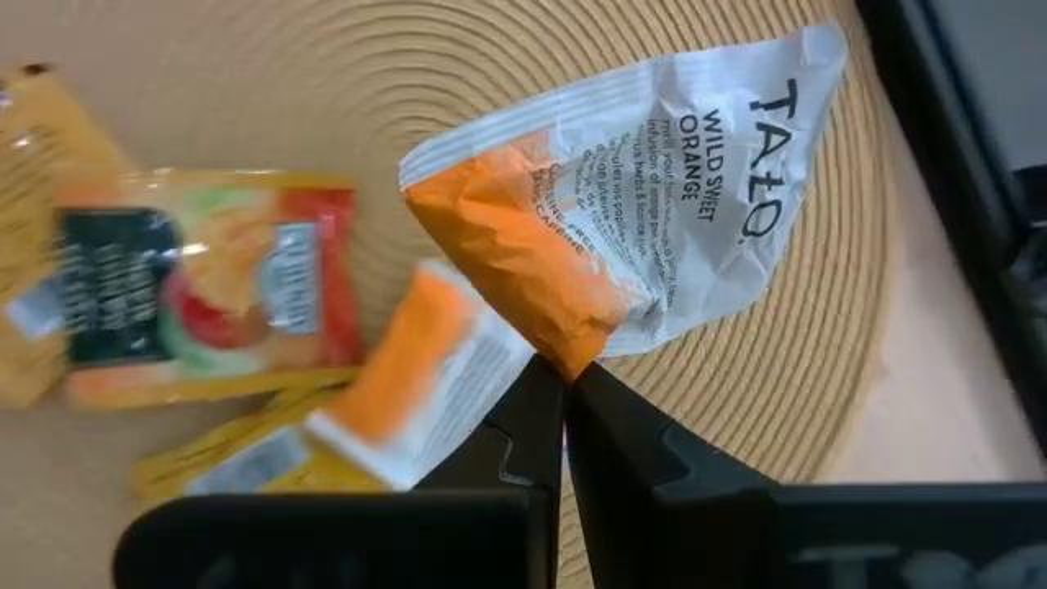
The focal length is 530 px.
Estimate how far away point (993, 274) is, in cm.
21.8
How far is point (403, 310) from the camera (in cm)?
16.7
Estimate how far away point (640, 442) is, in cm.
6.9
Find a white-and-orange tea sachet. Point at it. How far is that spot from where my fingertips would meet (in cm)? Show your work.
Where the fingertips would meet: pixel (572, 381), depth ≈ 10.9 cm
White-and-orange tea sachet: pixel (655, 195), depth ≈ 9.3 cm
Forward = object depth - fingertip depth = 9.3 - 10.9 = -1.6 cm
Right of the fingertips ≈ 1.3 cm
Down from the fingertips ≈ -3.5 cm
Straight-line distance = √(forward² + right² + down²) = √((-1.6)² + 1.3² + (-3.5)²) = 4.1 cm
